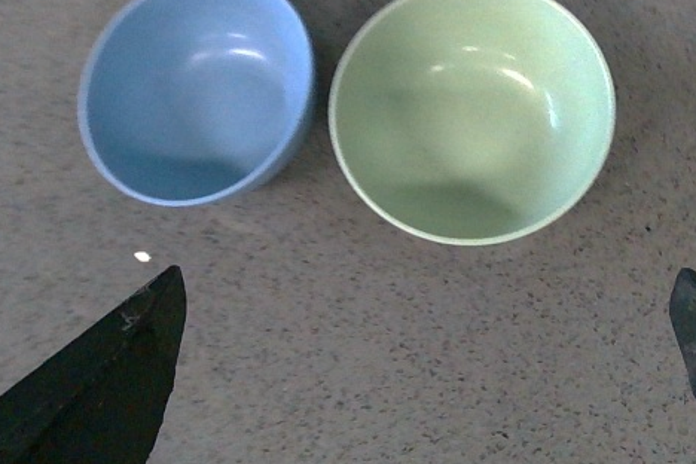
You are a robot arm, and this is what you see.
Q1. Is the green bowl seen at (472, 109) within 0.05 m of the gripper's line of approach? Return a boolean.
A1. false

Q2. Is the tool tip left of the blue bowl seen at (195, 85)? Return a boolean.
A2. false

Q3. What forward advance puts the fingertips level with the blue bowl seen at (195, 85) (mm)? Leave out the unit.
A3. 255

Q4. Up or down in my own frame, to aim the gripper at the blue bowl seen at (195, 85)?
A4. down

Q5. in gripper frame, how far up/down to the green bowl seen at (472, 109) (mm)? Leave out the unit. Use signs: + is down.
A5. 75

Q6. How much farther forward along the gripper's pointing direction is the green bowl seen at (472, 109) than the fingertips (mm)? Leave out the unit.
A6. 220

